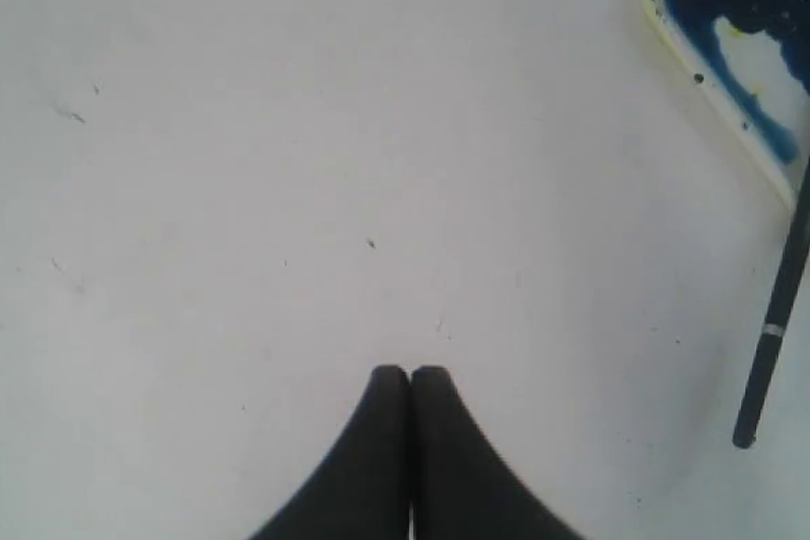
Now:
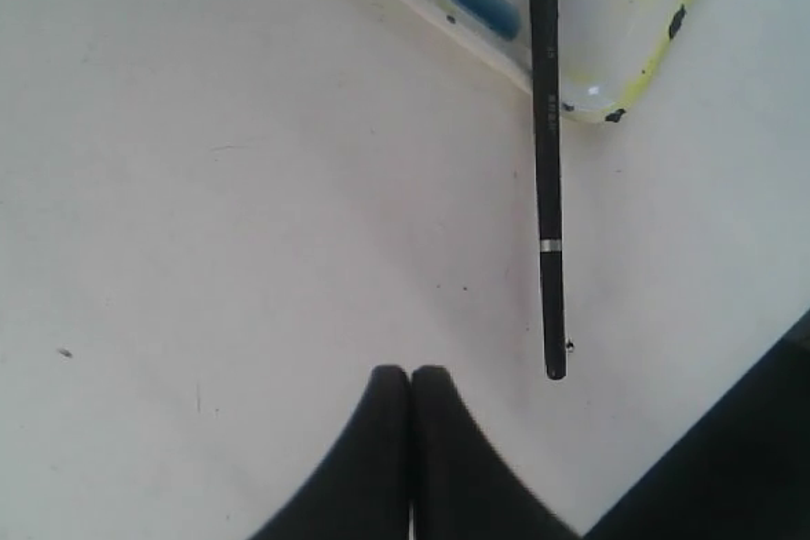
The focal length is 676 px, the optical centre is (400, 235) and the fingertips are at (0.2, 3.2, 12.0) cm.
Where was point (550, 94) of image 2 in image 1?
out of view
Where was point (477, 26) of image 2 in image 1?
[762, 141]
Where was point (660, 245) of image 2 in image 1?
out of view
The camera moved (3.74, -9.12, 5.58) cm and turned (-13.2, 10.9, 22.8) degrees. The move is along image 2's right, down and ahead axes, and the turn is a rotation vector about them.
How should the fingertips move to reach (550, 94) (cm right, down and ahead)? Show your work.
Match in image 1: out of view, so can't triangulate
Depth by eye ≈ 28.1 cm
Right of the camera = (x − centre x) × depth / focal length = (550 − 400) × 28.1 / 676 = 6.2 cm
Down from the camera = (y − centre y) × depth / focal length = (94 − 235) × 28.1 / 676 = -5.9 cm
From the fingertips = (right, down, depth) − fingertips = (6.2, -5.9, 28.1) − (0.2, 3.2, 12.0) = (6.0, -9.1, 16.1) cm
Between the fingers? no
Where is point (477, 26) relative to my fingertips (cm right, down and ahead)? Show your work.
Match in image 1: (762, 141)
Lens distortion: small
Without the rotation = (762, 141) rotated by (13.2, -10.9, -22.8) degrees = (541, -122)
Shift in y = -122 − 26 = -148 px
Pixels from centre = -122 − 235 = -357 px
Depth = (focal length × move down − pixels from centre × move ahead) / shift = (676 × (-9.12) − (-357) × 5.58) / (-148) = (-6165.12 − (-1992.06)) / (-148) = -4173.06 / (-148) = 28.2 cm
Right of the camera = (x − centre x) × depth / focal length = (477 − 400) × 28.2 / 676 = 3.2 cm
Down from the camera = (y − centre y) × depth / focal length = (26 − 235) × 28.2 / 676 = -8.7 cm
From the fingertips = (right, down, depth) − fingertips = (3.2, -8.7, 28.2) − (0.2, 3.2, 12.0) = (3.0, -11.9, 16.2) cm
Between the fingers? no
